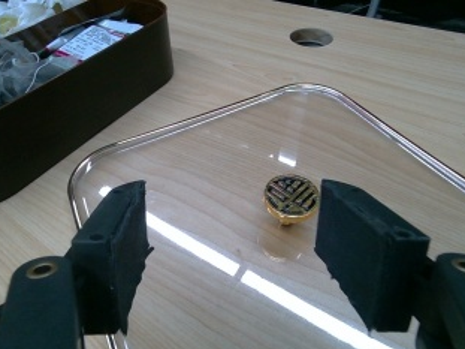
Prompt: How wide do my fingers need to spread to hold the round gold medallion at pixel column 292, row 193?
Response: 3.3 cm

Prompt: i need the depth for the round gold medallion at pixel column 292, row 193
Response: 19.6 cm

